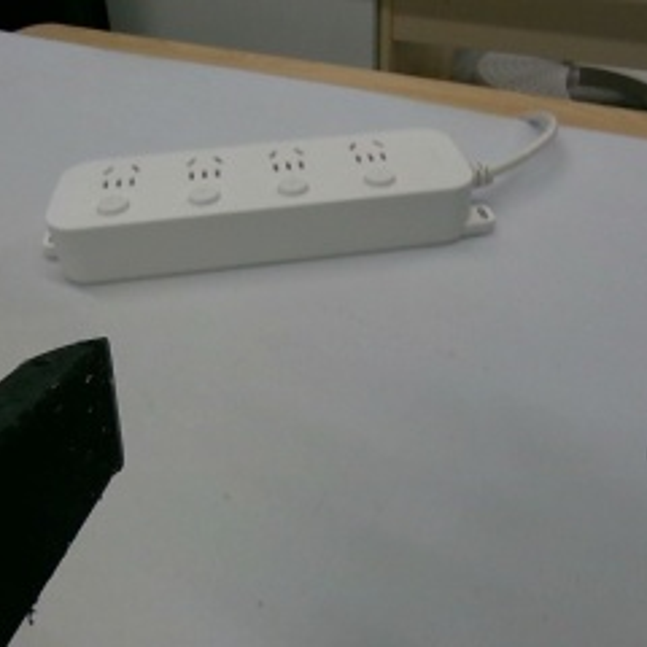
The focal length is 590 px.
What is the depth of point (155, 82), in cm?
48.0
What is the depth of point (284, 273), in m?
0.285
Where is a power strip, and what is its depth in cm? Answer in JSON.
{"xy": [289, 200], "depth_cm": 27.3}
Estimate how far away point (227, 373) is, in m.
0.236
